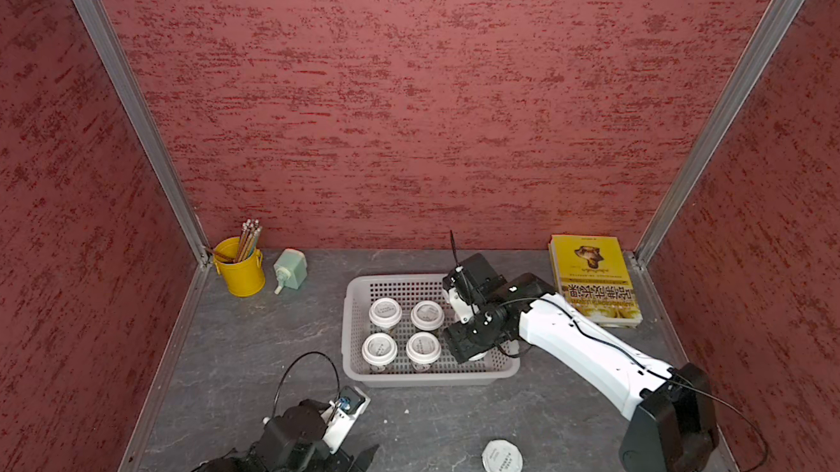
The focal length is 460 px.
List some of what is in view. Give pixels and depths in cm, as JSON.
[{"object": "yellow pencil cup", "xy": [244, 278], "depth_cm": 110.5}, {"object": "yogurt cup bottom right green", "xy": [502, 459], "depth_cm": 82.3}, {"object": "pencils bunch", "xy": [249, 233], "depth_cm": 104.2}]
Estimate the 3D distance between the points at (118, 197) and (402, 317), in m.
0.614
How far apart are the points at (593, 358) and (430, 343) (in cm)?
45.3
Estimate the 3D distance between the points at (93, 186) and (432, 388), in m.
0.752
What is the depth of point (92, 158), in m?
0.832
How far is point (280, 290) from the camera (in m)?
1.131
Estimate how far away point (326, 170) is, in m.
1.066
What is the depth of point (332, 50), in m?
0.861
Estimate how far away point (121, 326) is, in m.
0.915
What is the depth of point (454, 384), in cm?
98.2
